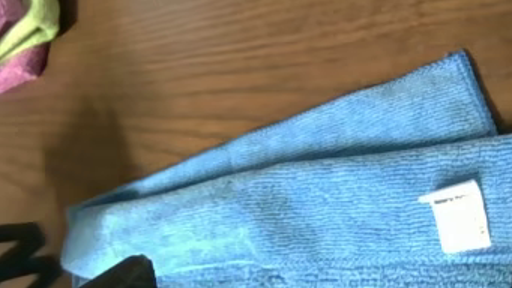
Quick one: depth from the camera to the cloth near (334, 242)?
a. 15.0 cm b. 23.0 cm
b. 23.0 cm
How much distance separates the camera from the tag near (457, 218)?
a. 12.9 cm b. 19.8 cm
b. 19.8 cm
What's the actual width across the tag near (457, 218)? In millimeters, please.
21 mm
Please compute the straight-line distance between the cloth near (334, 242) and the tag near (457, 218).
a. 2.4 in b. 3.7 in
a. 2.4 in
